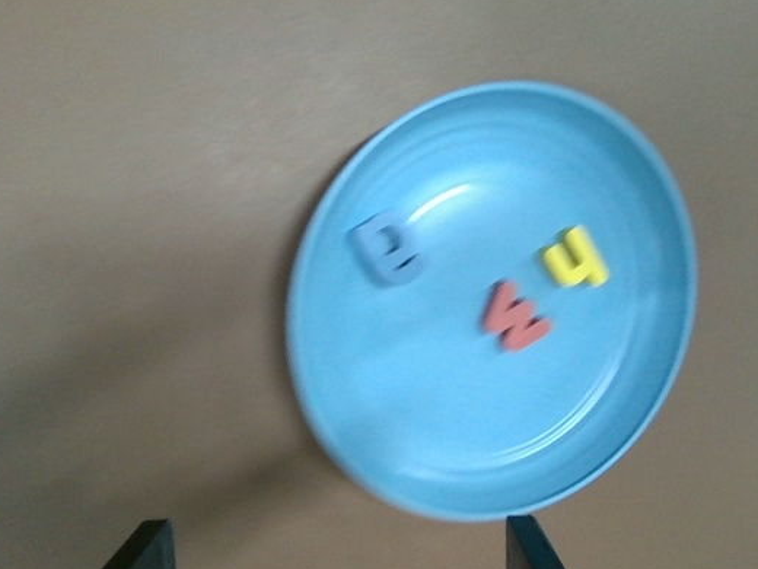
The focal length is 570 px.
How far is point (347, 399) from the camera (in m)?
0.250
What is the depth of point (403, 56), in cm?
24.2
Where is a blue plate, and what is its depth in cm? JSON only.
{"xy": [458, 426], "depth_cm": 27.3}
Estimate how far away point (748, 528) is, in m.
0.349
